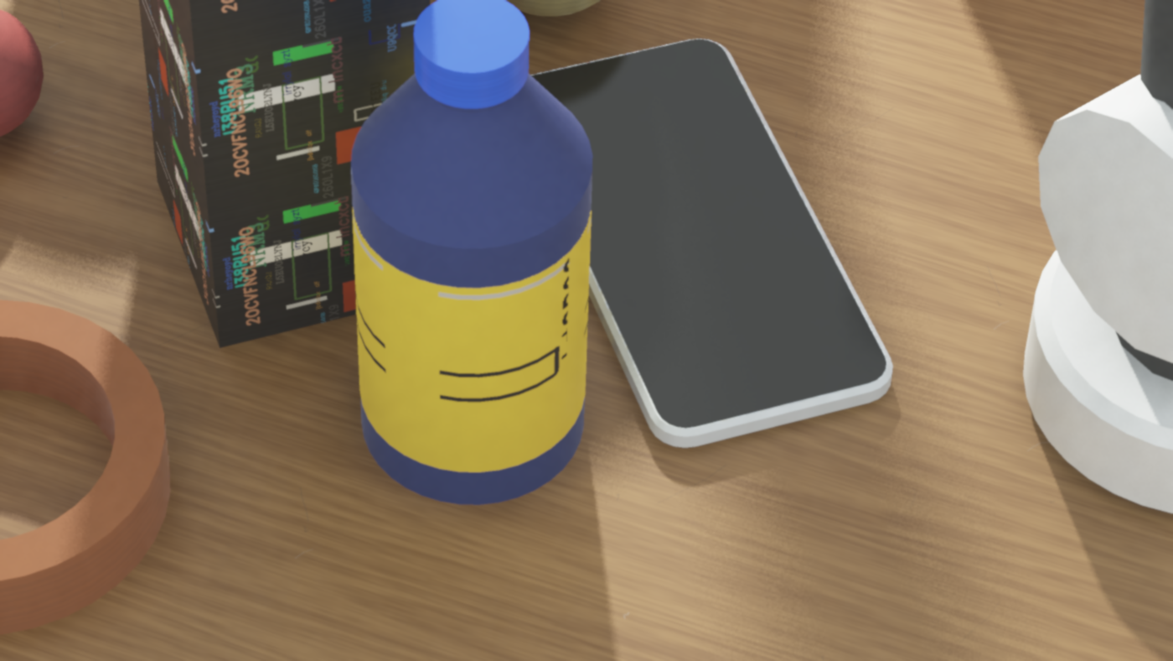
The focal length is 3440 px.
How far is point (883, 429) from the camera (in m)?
1.014
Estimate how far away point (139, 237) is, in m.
1.058
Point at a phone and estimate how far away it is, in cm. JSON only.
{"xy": [711, 252], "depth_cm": 104.9}
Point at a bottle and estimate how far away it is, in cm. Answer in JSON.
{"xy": [472, 265], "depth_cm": 91.6}
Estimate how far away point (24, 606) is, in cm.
95.2
